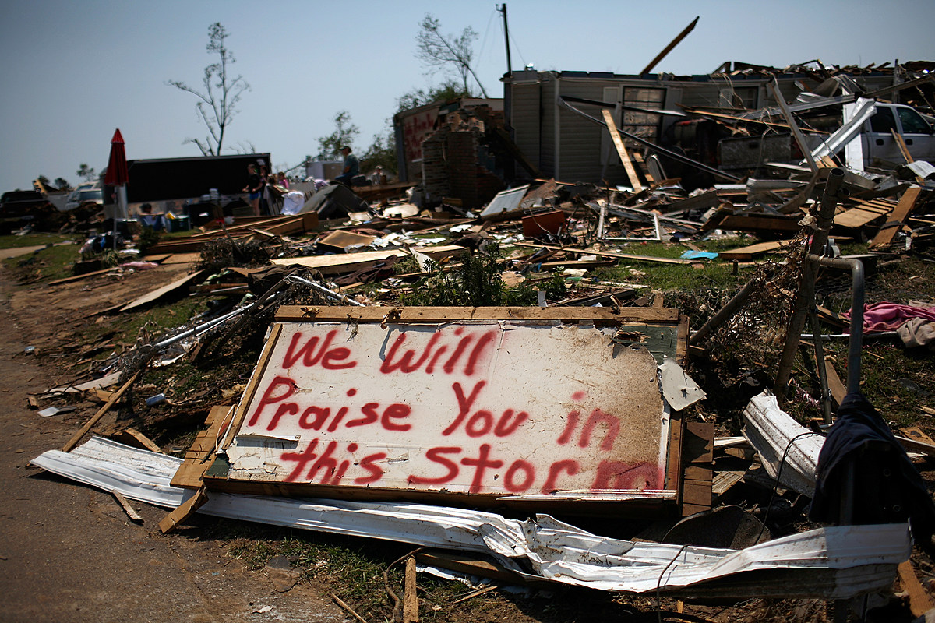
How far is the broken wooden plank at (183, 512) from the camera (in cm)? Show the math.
Opposite edges: (161, 531), (206, 492)
Actual size ≈ 38.0 cm
Size in the image = √((206 - 161)² + (531 - 492)²) = 60 px
Focal length ≈ 560 px
Distance = focal length × actual size / size in the image = 560 × 38.0 / 60 = 354.7 cm
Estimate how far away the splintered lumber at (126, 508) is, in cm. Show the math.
Opposite edges: (112, 490), (140, 523)
Actual size ≈ 30.0 cm
Size in the image = √((140 - 112)² + (523 - 490)²) = 43 px
Distance = focal length × actual size / size in the image = 560 × 30.0 / 43 = 390.7 cm
